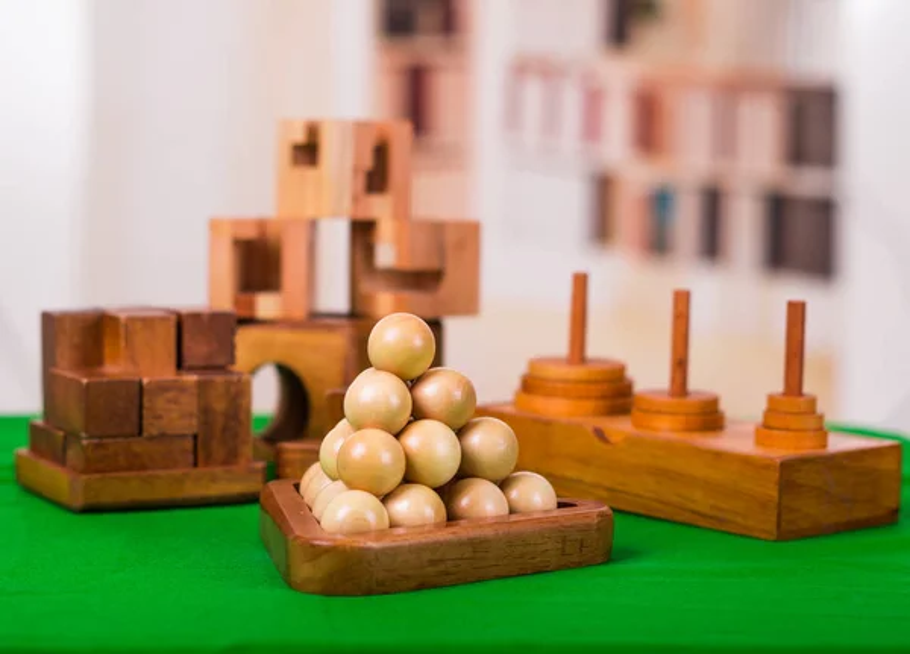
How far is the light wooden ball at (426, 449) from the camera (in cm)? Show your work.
Opposite edges: (431, 419), (431, 488)
Actual span ~ 2.3 cm
Span in the image = 488 - 419 = 69 px
Focal length ~ 1890 px
Depth = focal length * actual span / span in the image = 1890 * 2.3 / 69 = 63.0 cm
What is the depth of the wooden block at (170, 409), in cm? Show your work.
Opposite edges: (170, 376), (170, 435)
Actual span ~ 2.3 cm
Span in the image = 435 - 376 = 59 px
Depth = focal length * actual span / span in the image = 1890 * 2.3 / 59 = 73.7 cm
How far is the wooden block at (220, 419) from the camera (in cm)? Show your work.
Opposite edges: (224, 372), (224, 465)
Actual span ~ 3.7 cm
Span in the image = 465 - 372 = 93 px
Depth = focal length * actual span / span in the image = 1890 * 3.7 / 93 = 75.2 cm
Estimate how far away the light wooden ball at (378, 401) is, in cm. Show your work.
Opposite edges: (343, 402), (412, 402)
Actual span ~ 2.3 cm
Span in the image = 412 - 343 = 69 px
Depth = focal length * actual span / span in the image = 1890 * 2.3 / 69 = 63.0 cm
